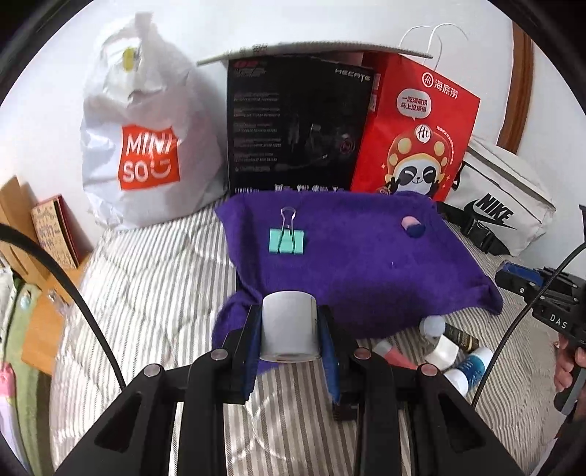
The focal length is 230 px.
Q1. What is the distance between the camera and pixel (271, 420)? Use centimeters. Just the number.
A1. 14.9

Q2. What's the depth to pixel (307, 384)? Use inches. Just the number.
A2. 6.8

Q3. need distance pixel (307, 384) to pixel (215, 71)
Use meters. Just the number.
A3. 0.404

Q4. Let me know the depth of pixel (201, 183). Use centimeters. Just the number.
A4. 29.9

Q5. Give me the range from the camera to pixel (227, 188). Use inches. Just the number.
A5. 14.3

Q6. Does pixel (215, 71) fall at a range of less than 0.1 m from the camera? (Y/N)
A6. N

